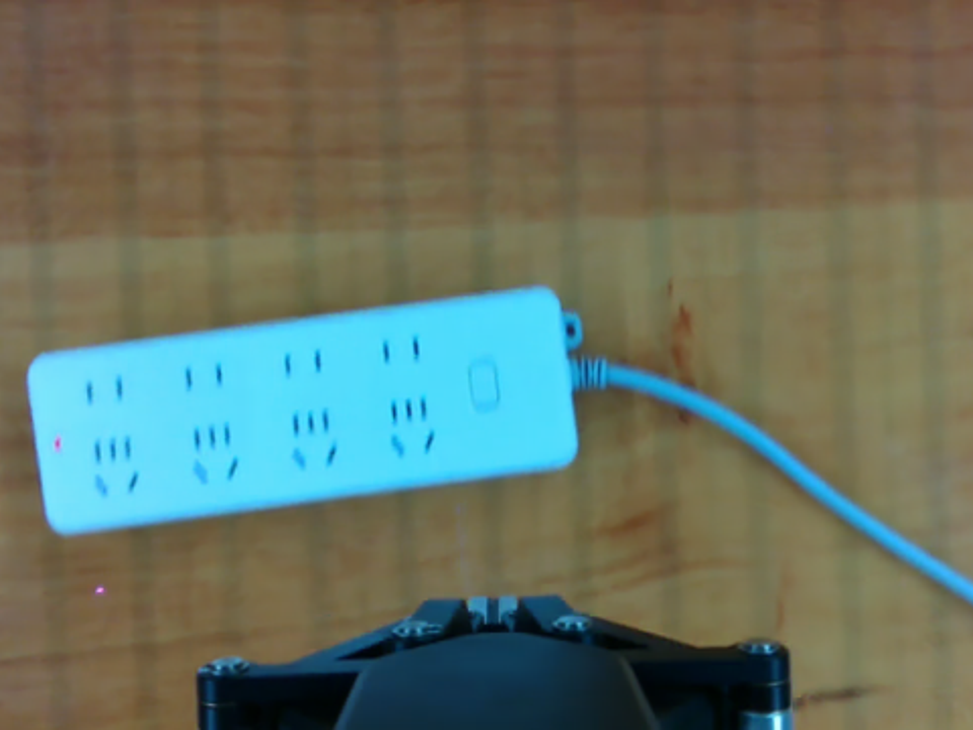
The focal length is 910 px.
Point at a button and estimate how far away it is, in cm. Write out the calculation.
Position in the image: (489, 382)
Endpoints: (483, 357), (483, 410)
Apparent span = 410 - 357 = 53 px
Actual span ≈ 2.2 cm
Depth = focal length * actual span / apparent span = 910 * 2.2 / 53 = 37.8 cm
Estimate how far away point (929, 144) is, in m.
0.411
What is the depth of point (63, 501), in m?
0.387
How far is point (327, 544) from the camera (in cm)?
41.5
